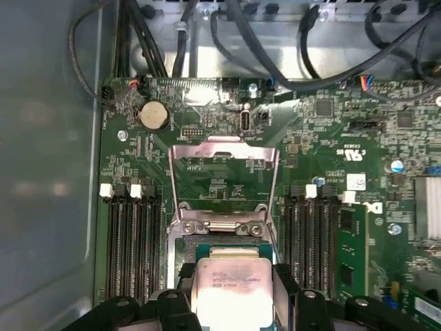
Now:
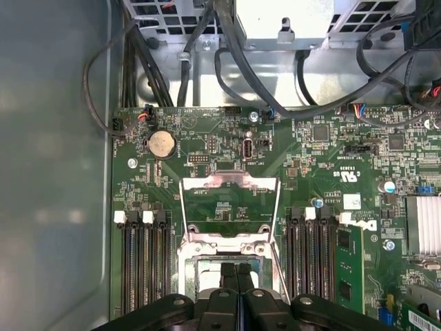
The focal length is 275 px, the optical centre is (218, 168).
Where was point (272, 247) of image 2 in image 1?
[269, 227]
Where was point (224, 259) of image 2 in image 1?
[217, 240]
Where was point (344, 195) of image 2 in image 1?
[348, 175]
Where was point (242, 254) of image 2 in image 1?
[236, 234]
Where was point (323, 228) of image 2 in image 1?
[324, 209]
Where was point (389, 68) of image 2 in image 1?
[400, 38]
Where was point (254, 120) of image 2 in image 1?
[253, 93]
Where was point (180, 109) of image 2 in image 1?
[175, 80]
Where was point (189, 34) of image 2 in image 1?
[187, 2]
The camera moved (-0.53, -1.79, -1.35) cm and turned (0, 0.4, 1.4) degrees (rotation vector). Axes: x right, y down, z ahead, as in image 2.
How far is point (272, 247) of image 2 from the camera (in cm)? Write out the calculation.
Same point in image 1: (269, 227)
Lens distortion: small
Corrected for the turn = (269, 227) rotated by (0, -0.4, -1.4) degrees = (268, 226)
Shift in y = 226 - 247 = -21 px
Pixels from centre = 226 - 168 = 58 px
Depth = (focal length × move down - pixels from centre × move ahead) / shift = (275 × (-1.79) - 58 × (-1.35)) / (-21) = (-492.25 - (-78.3)) / (-21) = -413.95 / (-21) = 19.7 cm
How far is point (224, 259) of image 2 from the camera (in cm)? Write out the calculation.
Same point in image 1: (217, 240)
Lens distortion: small
Corrected for the turn = (217, 240) rotated by (0, -0.4, -1.4) degrees = (217, 240)
Shift in y = 240 - 259 = -19 px
Pixels from centre = 240 - 168 = 72 px
Depth = (focal length × move down - pixels from centre × move ahead) / shift = (275 × (-1.79) - 72 × (-1.35)) / (-19) = (-492.25 - (-97.2)) / (-19) = -395.05 / (-19) = 20.8 cm
